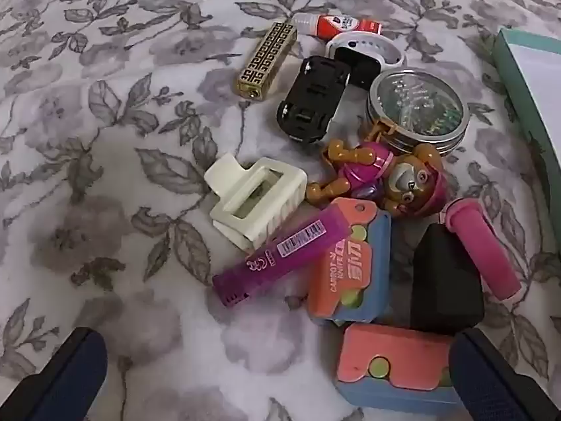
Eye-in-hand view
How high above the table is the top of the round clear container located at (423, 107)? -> Its top is 3.1 cm up.
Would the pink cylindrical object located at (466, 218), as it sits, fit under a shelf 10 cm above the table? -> yes
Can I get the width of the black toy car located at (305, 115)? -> Somewhere near 3.4 cm.
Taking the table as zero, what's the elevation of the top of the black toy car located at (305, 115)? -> It reaches 2.5 cm.
